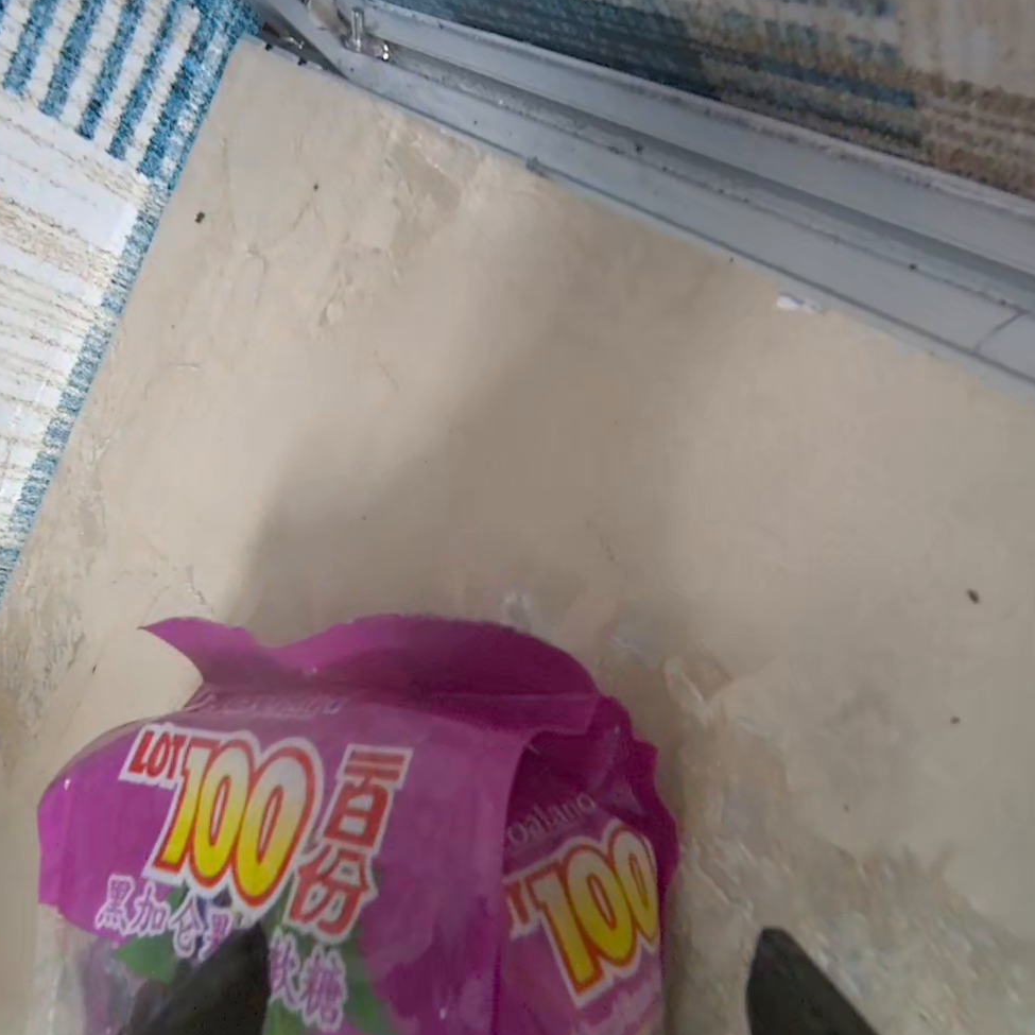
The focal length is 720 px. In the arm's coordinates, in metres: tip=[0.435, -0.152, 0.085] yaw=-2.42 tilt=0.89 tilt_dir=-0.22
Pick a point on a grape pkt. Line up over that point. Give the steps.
Grape pkt: at (380, 825)
Going straight down, the gripper lands at: (527, 968)
Gap right in the image ≈ -0.024 m
Gap up in the image ≈ 0.016 m
Image right, in the arm's axes = (cos(yaw), sin(yaw)) = (cos(-2.42), sin(-2.42)) = (-0.751, -0.661)
Image up, in the arm's axes = (-sin(yaw), cos(yaw)) = (0.661, -0.751)
Move = gap right × image right + gap up × image up = -0.024 × (-0.751, -0.661) + 0.016 × (0.661, -0.751) = (0.029, 0.004) m
New position = tip + move = (0.435, -0.152) + (0.029, 0.004) = (0.464, -0.148) m
Length of the move = √(0.029² + 0.004²) = 0.029 m
Already lined up (within 0.02 m)? 0.029 ≥ 0.02, so no
